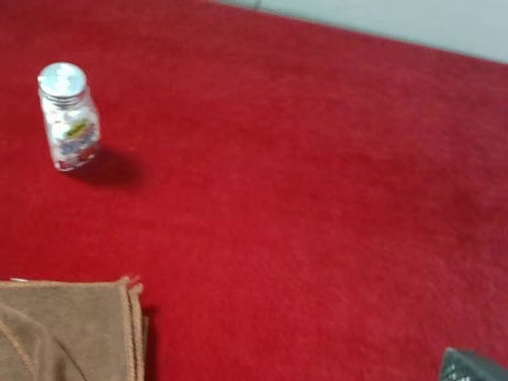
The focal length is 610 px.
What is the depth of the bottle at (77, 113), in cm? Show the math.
Actual span ≈ 3.9 cm
Endpoints: (45, 120), (96, 110)
Span in the image = √((96 − 45)² + (120 − 110)²) = 52 px
Depth = focal length × actual span / span in the image = 610 × 3.9 / 52 = 45.8 cm
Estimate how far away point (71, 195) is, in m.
0.48
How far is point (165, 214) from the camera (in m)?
0.48
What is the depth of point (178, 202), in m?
0.49
